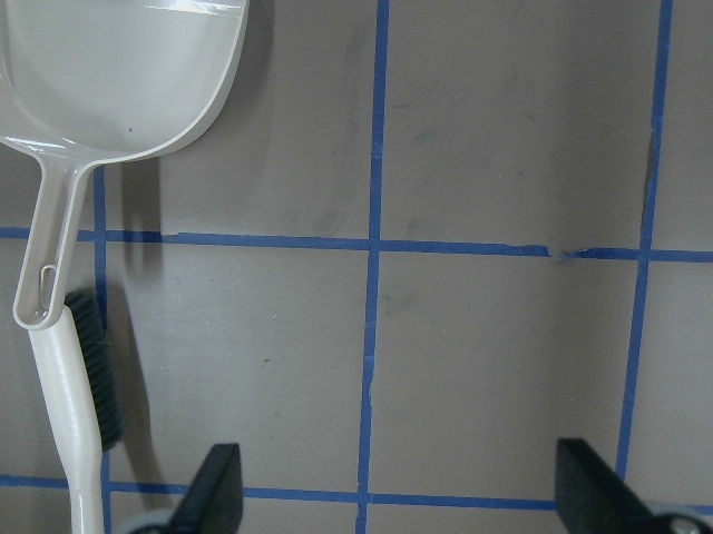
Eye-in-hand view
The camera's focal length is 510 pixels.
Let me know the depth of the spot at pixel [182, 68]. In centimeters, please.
The depth is 43.7 cm.
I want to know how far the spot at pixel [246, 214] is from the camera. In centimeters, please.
Close to 45.3 cm.
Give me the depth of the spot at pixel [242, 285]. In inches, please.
18.1 in, roughly.
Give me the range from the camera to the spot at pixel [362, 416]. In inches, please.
It's 18.6 in away.
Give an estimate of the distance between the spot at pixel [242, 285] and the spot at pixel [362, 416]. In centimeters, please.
Roughly 16.3 cm in a straight line.
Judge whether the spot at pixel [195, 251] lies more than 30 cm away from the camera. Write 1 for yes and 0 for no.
1
